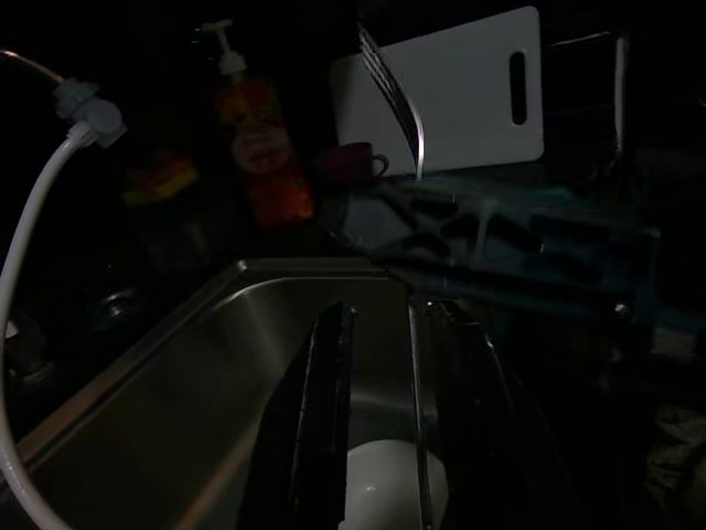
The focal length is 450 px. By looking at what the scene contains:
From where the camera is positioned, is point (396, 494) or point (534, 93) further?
point (534, 93)

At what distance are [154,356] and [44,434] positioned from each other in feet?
0.37

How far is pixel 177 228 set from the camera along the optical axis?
54.0cm

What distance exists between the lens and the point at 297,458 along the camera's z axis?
0.07m

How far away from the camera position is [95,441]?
15.93 inches

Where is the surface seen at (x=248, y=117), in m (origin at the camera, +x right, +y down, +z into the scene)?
(-0.133, -0.179, 0.551)

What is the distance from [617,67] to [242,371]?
0.59 meters

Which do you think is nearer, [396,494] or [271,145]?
[396,494]

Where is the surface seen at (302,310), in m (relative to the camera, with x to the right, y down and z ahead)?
(-0.067, 0.059, 0.554)

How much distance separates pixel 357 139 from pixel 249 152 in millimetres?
192

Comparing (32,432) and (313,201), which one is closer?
(32,432)

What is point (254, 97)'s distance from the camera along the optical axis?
1.795 ft

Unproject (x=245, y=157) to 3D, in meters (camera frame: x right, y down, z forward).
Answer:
(-0.141, -0.134, 0.567)

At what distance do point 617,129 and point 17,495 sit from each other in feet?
2.28

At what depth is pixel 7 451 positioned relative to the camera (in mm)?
278

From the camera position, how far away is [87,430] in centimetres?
40.1

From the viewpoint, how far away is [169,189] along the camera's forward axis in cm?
52.3

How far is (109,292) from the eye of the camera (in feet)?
1.73

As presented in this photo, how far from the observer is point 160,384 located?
1.520 ft

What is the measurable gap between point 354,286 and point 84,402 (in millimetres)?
288
